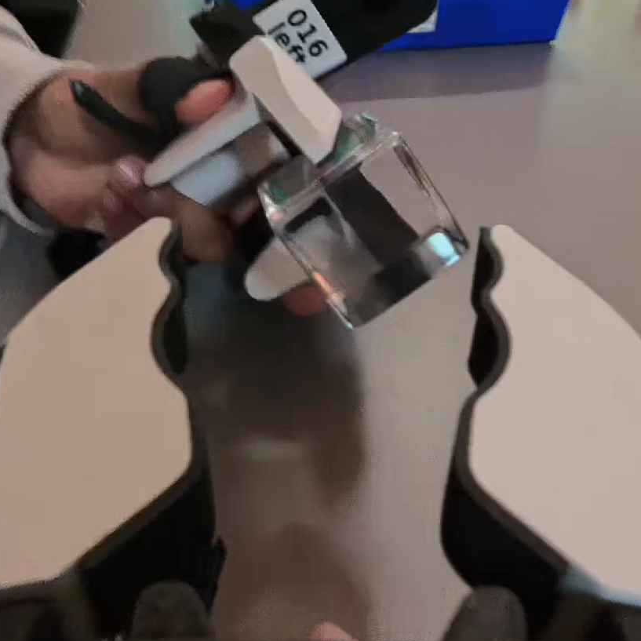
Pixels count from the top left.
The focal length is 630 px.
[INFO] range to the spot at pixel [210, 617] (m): 0.186
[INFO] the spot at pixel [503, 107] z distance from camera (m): 0.420
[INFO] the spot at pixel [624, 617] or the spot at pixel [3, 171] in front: spot at pixel [624, 617]
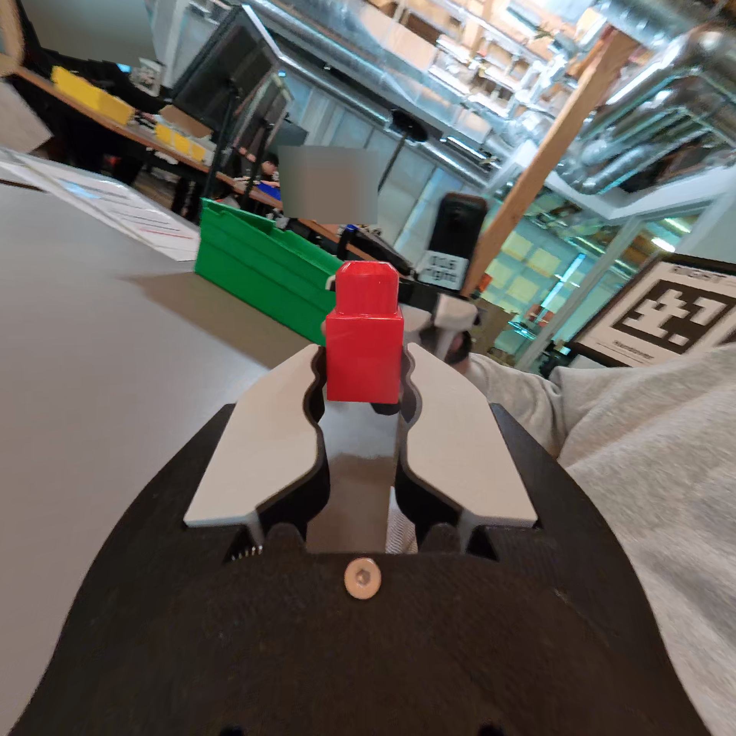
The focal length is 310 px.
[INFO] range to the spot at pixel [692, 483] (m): 0.226
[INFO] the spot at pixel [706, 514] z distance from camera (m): 0.208
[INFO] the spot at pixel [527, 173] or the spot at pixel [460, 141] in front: spot at pixel [527, 173]
